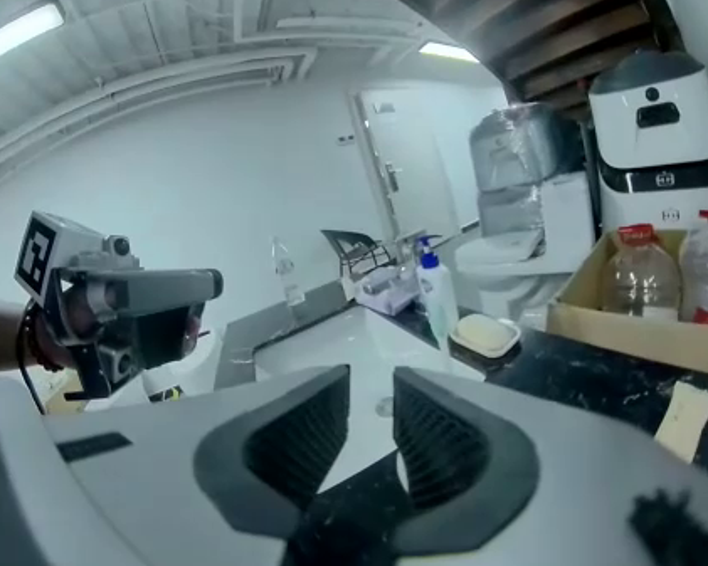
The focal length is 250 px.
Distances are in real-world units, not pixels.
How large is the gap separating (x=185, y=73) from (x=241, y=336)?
2.232m

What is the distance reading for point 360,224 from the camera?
2.637 meters

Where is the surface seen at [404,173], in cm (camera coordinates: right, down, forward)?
(57.7, -124.9, 269.3)

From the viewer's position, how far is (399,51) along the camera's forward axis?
6.741 feet

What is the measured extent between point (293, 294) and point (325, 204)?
181.5 centimetres

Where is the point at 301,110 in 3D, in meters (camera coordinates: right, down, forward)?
(-0.554, -1.717, 2.168)

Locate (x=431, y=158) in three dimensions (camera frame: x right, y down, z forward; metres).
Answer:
(0.960, -1.531, 2.808)

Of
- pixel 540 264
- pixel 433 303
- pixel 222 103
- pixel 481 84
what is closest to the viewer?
pixel 433 303

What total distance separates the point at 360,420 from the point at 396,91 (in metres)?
3.287

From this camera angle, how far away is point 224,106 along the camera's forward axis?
1.898 metres

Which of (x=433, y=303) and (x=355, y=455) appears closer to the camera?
(x=355, y=455)

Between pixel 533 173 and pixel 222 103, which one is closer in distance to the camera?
pixel 533 173

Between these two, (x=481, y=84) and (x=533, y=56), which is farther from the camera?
(x=481, y=84)

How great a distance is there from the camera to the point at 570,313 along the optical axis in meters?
0.459

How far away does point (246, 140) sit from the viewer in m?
2.043

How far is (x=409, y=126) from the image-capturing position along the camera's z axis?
2.617m

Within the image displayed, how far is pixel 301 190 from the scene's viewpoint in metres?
2.329

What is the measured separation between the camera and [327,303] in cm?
77.3

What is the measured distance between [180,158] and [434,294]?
2.484 meters

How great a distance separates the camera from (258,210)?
221.0 cm

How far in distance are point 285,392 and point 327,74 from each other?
3.083m

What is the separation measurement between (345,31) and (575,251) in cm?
247.9

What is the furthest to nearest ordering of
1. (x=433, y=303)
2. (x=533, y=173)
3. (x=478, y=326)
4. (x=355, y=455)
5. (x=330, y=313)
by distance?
1. (x=533, y=173)
2. (x=330, y=313)
3. (x=433, y=303)
4. (x=478, y=326)
5. (x=355, y=455)
